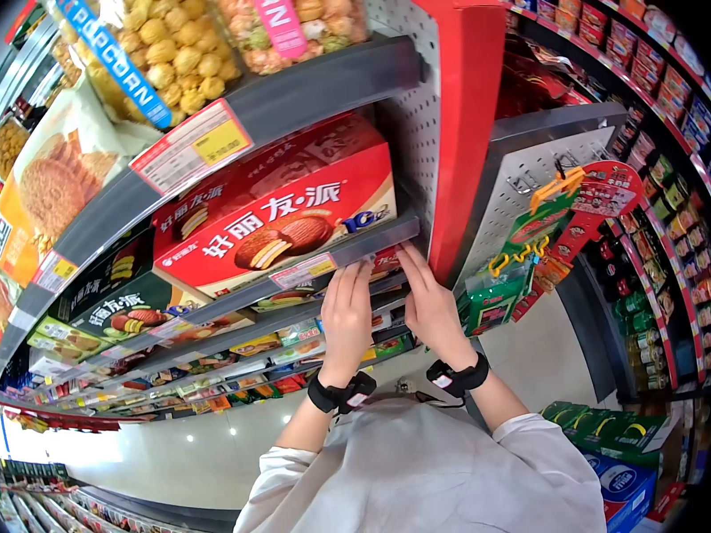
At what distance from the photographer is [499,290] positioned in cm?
33.5

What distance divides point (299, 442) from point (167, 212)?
338 millimetres

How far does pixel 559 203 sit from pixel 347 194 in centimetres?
21.7

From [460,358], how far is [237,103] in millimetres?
370

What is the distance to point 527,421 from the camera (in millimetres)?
288

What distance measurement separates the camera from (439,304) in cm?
34.2

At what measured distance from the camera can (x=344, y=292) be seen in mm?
312

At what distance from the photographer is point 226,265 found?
26.2 centimetres

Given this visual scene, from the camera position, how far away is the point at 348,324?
0.296 metres

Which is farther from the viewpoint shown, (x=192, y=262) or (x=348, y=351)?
(x=348, y=351)

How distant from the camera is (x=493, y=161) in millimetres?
178

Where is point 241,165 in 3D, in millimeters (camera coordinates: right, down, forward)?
(-108, -98, 233)

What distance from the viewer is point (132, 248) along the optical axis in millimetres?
231

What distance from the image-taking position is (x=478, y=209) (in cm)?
23.8

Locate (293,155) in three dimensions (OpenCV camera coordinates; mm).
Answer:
(-53, -98, 222)

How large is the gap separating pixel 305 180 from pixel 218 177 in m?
0.097

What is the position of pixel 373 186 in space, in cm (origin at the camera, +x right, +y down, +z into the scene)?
(1.7, -7.5, 24.9)

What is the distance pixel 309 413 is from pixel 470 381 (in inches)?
8.85

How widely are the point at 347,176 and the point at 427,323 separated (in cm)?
21.9
